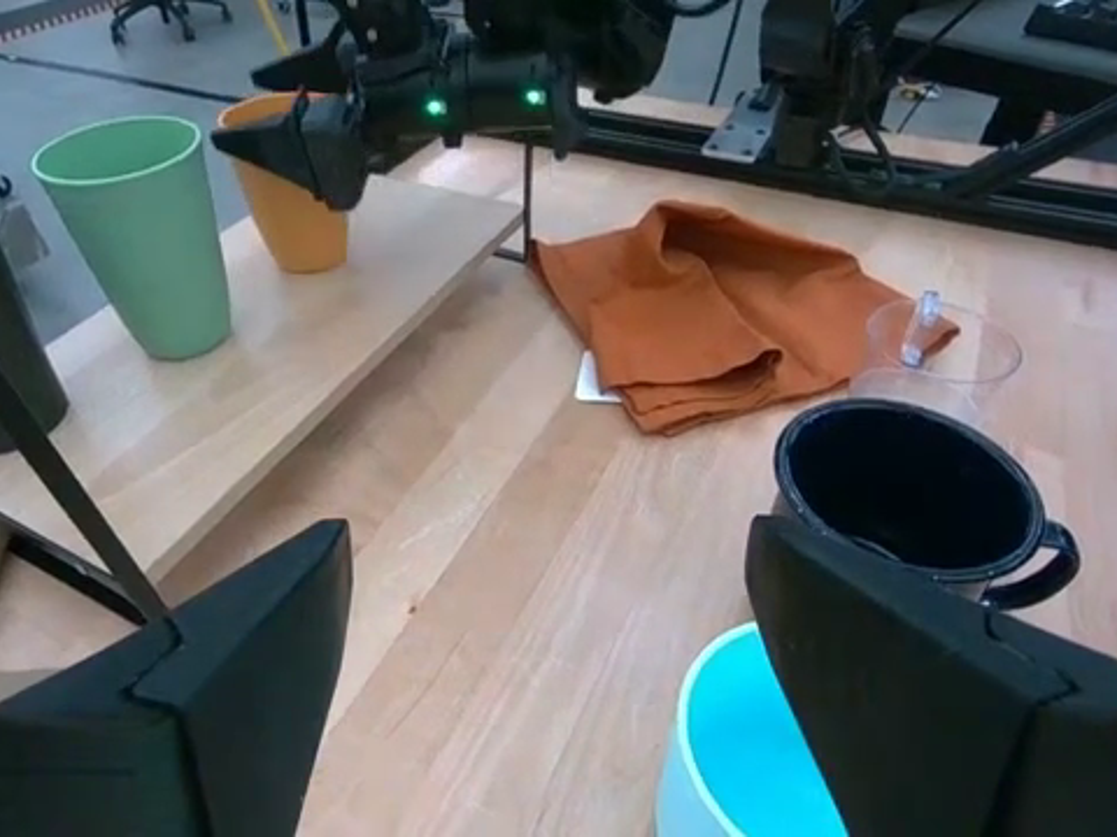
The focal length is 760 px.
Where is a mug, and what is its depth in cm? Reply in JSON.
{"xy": [899, 480], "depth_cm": 36.0}
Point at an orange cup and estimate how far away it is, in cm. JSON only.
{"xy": [303, 231], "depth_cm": 50.5}
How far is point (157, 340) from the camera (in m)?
0.445
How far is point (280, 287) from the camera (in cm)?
51.9
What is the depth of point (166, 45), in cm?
398.5
